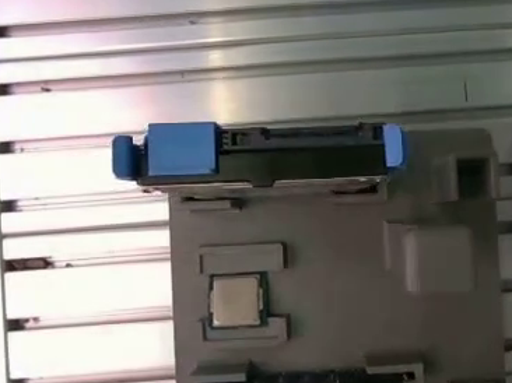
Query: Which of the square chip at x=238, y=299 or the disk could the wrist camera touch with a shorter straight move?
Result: the disk
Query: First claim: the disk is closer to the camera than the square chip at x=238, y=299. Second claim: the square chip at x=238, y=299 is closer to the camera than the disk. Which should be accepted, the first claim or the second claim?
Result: the first claim
